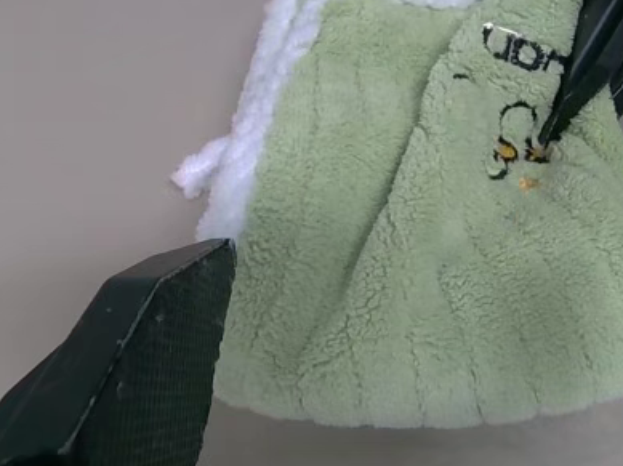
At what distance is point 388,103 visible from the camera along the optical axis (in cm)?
16.3

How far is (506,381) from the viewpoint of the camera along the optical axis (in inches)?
5.56

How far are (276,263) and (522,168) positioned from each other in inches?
2.75

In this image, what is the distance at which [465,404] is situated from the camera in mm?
141

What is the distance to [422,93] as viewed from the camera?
16.3 cm

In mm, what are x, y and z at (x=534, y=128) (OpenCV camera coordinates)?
(60, -28, 162)

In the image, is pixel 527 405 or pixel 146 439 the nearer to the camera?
pixel 146 439

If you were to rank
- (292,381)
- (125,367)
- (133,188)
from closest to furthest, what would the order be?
1. (125,367)
2. (292,381)
3. (133,188)

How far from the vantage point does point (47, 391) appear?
0.07 m

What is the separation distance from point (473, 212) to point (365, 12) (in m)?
0.06

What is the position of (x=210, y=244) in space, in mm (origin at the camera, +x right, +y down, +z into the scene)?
(-16, 2, 103)

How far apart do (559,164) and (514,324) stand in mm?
47

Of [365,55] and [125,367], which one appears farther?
[365,55]

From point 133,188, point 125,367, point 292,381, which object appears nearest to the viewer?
point 125,367

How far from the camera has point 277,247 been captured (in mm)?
143

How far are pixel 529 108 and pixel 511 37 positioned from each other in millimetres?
20

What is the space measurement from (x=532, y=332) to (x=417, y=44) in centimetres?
8.3

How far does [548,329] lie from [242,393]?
7.0cm

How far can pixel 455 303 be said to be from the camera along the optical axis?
142 millimetres

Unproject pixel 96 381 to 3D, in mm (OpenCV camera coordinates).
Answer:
(-21, 14, 65)

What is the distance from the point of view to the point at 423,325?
0.14 meters

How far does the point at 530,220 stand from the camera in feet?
0.51

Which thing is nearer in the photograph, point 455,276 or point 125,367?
point 125,367
